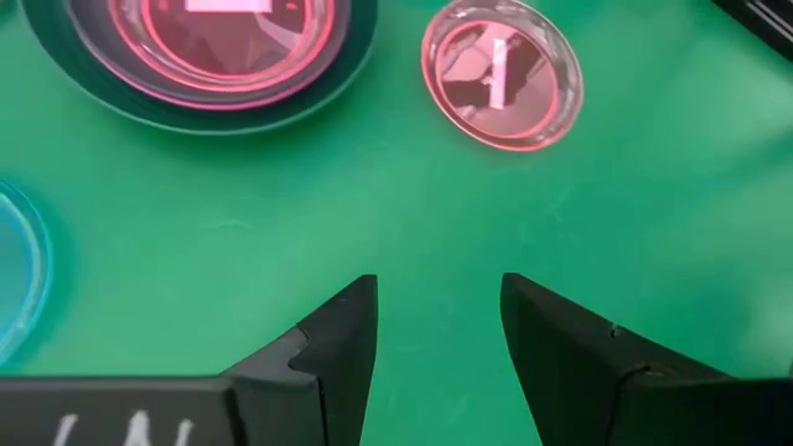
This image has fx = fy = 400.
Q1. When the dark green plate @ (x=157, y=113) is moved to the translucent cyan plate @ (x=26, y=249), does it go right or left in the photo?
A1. Left.

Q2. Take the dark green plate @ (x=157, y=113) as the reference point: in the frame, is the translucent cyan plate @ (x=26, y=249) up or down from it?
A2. Down.

